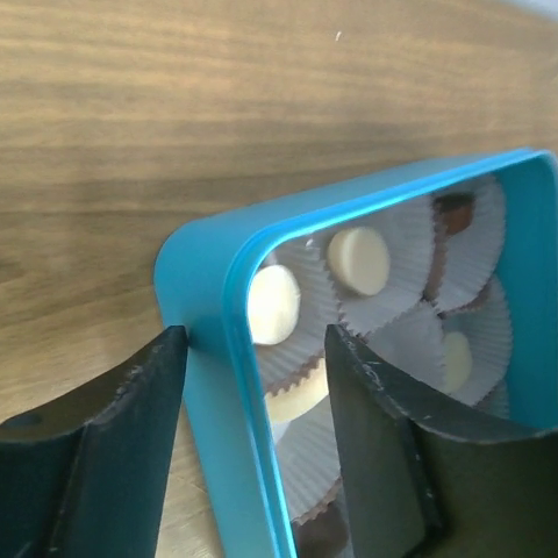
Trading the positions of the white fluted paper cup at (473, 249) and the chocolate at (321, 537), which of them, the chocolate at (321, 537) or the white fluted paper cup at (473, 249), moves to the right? The chocolate.
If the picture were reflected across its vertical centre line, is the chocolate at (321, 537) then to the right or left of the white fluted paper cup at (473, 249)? Right.
